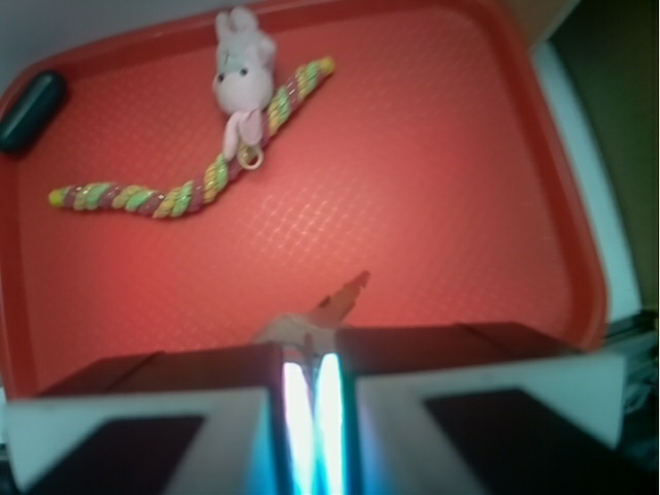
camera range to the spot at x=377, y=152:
0.234 m
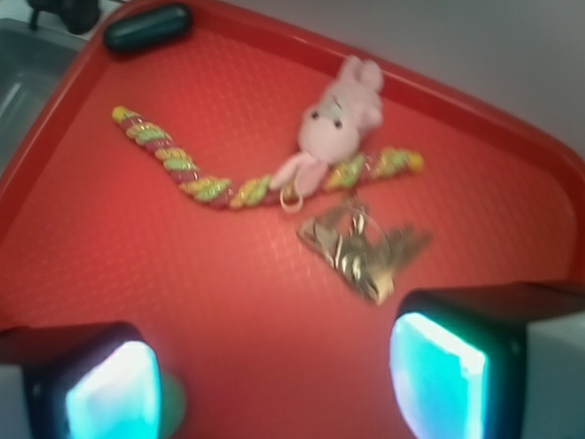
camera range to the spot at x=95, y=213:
0.215 m
